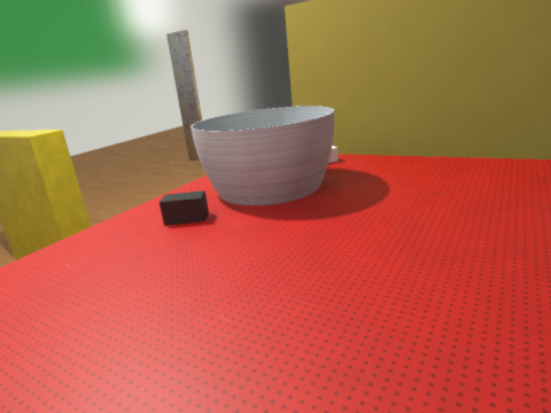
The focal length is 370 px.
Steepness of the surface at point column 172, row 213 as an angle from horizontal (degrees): 90
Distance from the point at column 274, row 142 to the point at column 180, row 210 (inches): 7.2
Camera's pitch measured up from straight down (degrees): 69
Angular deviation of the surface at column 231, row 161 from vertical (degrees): 9
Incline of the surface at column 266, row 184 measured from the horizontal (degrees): 72
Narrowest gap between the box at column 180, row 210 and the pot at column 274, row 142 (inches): 1.4
